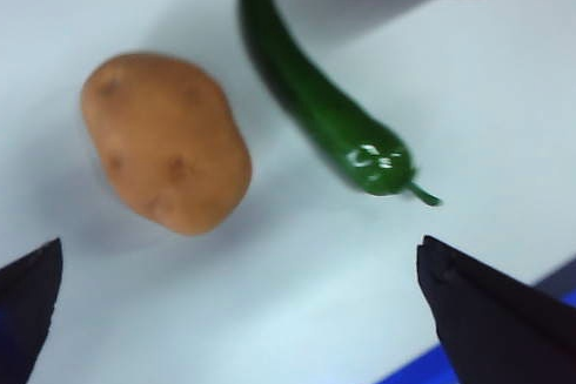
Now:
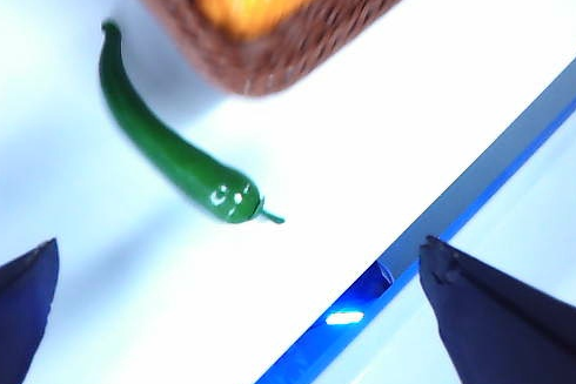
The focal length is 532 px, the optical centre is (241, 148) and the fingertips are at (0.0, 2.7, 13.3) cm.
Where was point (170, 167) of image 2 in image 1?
[305, 111]
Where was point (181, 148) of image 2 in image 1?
[323, 91]
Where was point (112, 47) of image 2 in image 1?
out of view
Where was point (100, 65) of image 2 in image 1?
out of view
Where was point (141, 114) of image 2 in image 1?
[281, 43]
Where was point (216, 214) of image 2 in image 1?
[354, 178]
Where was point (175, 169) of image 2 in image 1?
[312, 114]
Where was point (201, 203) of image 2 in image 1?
[337, 162]
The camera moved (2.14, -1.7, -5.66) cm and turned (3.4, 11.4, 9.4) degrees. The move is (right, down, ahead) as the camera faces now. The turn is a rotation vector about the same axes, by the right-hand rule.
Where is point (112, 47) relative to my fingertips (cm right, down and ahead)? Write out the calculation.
Match in image 1: out of view, so can't triangulate
Depth ≈ 34.4 cm
Right of the camera = (x − centre x) × depth / focal length = (112 − 241) × 34.4 / 532 = -8.3 cm
Down from the camera = (y − centre y) × depth / focal length = (47 − 148) × 34.4 / 532 = -6.5 cm
From the fingertips = (right, down, depth) − fingertips = (-8.3, -6.5, 34.4) − (0.0, 2.7, 13.3) = (-8.3, -9.2, 21.1) cm
If I closed now, would that point be between the fingertips? no
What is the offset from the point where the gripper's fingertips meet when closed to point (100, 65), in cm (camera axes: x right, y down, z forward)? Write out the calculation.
Match in image 1: out of view, so can't triangulate
Depth ≈ 34.0 cm
Right of the camera = (x − centre x) × depth / focal length = (100 − 241) × 34.0 / 532 = -9.0 cm
Down from the camera = (y − centre y) × depth / focal length = (65 − 148) × 34.0 / 532 = -5.3 cm
From the fingertips = (right, down, depth) − fingertips = (-9.0, -5.3, 34.0) − (0.0, 2.7, 13.3) = (-9.0, -8.0, 20.7) cm
If I closed now, would that point be between the fingertips? no
